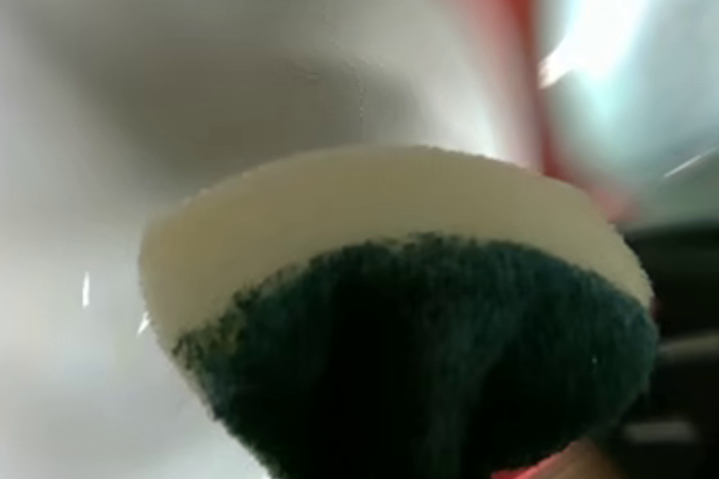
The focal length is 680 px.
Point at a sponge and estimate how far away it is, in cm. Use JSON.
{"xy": [396, 291], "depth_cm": 6.5}
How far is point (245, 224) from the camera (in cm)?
7.2
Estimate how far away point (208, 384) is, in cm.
6.5
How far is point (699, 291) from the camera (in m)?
0.13
